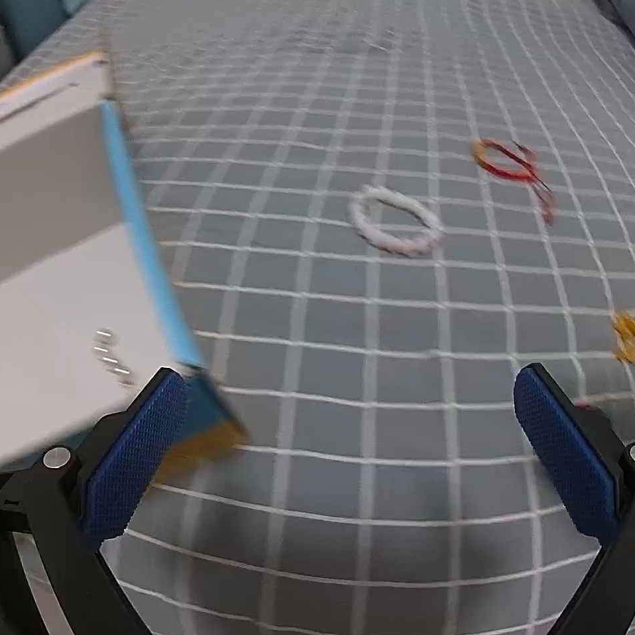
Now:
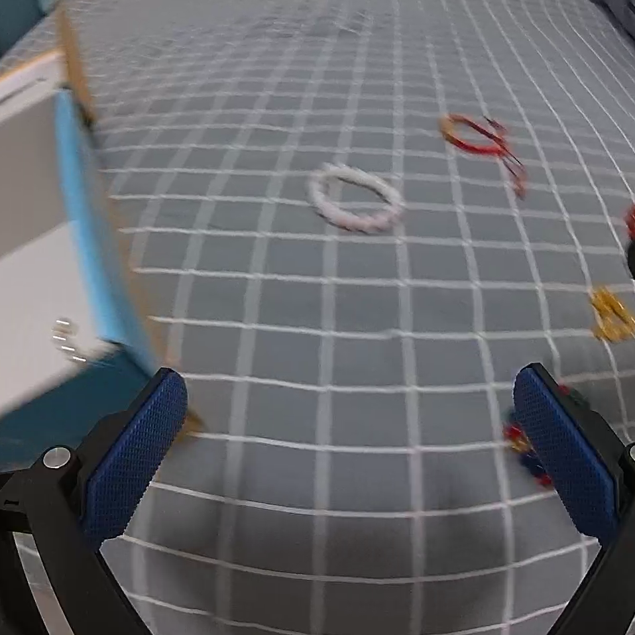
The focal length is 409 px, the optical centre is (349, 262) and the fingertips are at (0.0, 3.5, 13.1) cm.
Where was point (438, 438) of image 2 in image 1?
[474, 452]
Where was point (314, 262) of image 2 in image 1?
[357, 282]
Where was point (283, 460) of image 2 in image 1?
[329, 472]
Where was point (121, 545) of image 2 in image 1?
[165, 554]
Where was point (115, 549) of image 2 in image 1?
[157, 557]
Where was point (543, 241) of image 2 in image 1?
[570, 267]
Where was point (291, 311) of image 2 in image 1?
[336, 329]
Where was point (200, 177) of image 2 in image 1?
[240, 193]
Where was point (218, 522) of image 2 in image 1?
[265, 532]
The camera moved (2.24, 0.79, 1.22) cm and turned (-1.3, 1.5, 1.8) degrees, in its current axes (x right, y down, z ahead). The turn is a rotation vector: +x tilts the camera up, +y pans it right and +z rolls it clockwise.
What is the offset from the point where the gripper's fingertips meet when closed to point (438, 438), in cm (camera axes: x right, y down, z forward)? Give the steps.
Same point in image 1: (474, 452)
Lens distortion: too large to triangulate
Depth ~ 20.9 cm
Right of the camera ~ 5.0 cm
Down from the camera ~ 9.8 cm
Offset = (right, down, depth) - fingertips = (5.0, 9.8, 20.9) - (0.0, 3.5, 13.1) = (5.0, 6.3, 7.8) cm
Would closing now pinch that exact spot? no
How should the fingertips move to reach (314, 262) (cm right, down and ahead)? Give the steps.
Same point in image 1: (357, 282)
Lens distortion: small
With the camera's turn undone = (357, 282) rotated by (1.3, -1.5, -1.8) degrees = (347, 273)
Shift in x = 347 - 314 = 33 px
Pixels from centre = 347 - 349 = -2 px
Depth = (focal length * move right - pixels from centre * move ahead) / shift = (409 * 2.24 - (-2) * 1.22) / 33 = (916.16 - (-2.44)) / 33 = 918.6 / 33 = 27.8 cm
Right of the camera = (x - centre x) * depth / focal length = (314 - 349) * 27.8 / 409 = -2.4 cm
Down from the camera = (y - centre y) * depth / focal length = (262 - 262) * 27.8 / 409 = 0.0 cm
Offset = (right, down, depth) - fingertips = (-2.4, 0.0, 27.8) - (0.0, 3.5, 13.1) = (-2.4, -3.5, 14.7) cm
Would closing now pinch that exact spot? no
